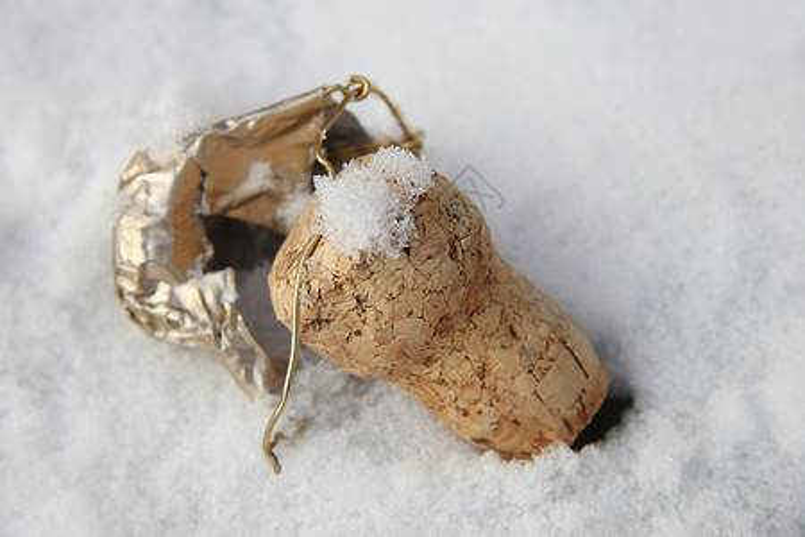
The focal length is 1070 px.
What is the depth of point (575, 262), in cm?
16.3
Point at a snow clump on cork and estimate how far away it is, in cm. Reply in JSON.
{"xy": [372, 203], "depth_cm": 12.7}
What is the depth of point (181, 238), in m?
0.154
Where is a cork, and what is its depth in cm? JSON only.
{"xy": [448, 328], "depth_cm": 13.6}
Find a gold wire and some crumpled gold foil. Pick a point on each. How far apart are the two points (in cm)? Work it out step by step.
Gold wire: pixel (410, 144), depth ≈ 16.5 cm
Crumpled gold foil: pixel (210, 192), depth ≈ 15.7 cm
Offset across the image ≈ 3.1 cm
Depth offset = 16.5 - 15.7 = 0.8 cm
Distance = √(offset across the image² + depth offset²) = √(3.1² + 0.8²) = 3.2 cm
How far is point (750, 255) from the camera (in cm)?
15.8
